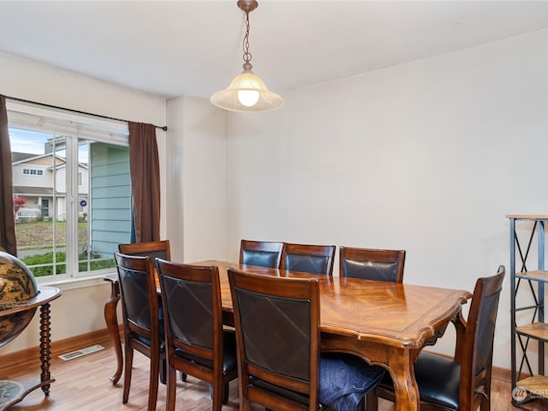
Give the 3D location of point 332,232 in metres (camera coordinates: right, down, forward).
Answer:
(0.60, 0.27, 3.61)

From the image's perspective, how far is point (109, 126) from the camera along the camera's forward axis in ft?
11.9

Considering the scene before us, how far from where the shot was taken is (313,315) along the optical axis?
1.39 m

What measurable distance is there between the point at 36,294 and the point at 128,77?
2188mm

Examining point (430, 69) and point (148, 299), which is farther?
point (430, 69)

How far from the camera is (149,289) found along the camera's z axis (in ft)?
6.82

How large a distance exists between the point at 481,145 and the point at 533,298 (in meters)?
1.20

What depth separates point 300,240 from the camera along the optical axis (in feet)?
12.6

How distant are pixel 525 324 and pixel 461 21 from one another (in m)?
2.19

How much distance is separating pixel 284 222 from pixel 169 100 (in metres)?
1.97

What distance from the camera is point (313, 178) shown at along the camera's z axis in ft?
12.3

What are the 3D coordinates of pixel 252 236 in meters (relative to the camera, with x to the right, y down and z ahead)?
(-0.26, 0.38, 4.25)

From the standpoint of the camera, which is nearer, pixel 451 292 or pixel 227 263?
pixel 451 292

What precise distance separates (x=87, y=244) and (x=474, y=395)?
349 cm

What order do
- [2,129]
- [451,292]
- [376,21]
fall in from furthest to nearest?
[2,129]
[376,21]
[451,292]

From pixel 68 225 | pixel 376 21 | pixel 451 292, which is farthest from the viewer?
pixel 68 225

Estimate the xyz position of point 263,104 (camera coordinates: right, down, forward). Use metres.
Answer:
(-0.07, -0.70, 2.45)

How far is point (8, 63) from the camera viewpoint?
2956 millimetres

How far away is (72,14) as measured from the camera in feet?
7.63

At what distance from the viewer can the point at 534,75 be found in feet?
8.43

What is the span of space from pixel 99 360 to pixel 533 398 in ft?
10.8

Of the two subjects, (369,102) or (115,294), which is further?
(369,102)

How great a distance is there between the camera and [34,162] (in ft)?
10.6
